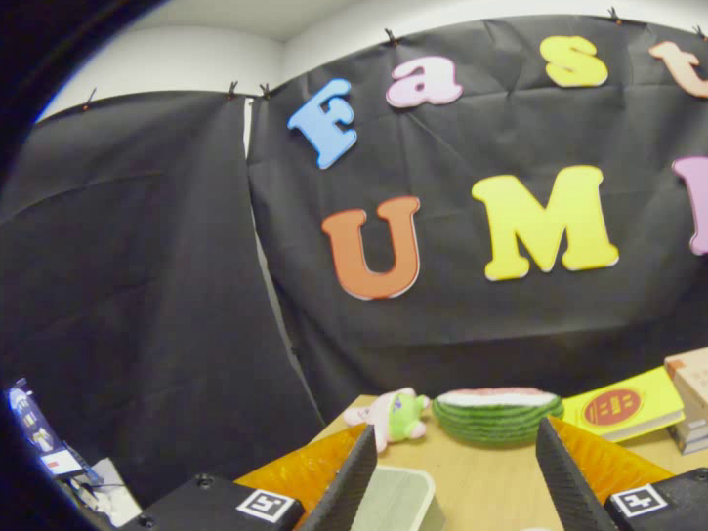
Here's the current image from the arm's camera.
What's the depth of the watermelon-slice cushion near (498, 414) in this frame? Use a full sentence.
The watermelon-slice cushion near (498, 414) appears at a camera distance of 518 mm.
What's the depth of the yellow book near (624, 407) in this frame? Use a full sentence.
The yellow book near (624, 407) appears at a camera distance of 401 mm.
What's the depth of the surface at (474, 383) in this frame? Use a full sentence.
The surface at (474, 383) appears at a camera distance of 854 mm.
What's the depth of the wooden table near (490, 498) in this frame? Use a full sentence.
The wooden table near (490, 498) appears at a camera distance of 385 mm.
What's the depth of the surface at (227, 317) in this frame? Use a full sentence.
The surface at (227, 317) appears at a camera distance of 1087 mm.
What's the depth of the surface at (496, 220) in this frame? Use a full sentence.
The surface at (496, 220) appears at a camera distance of 796 mm.
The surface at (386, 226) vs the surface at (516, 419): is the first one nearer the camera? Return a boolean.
False
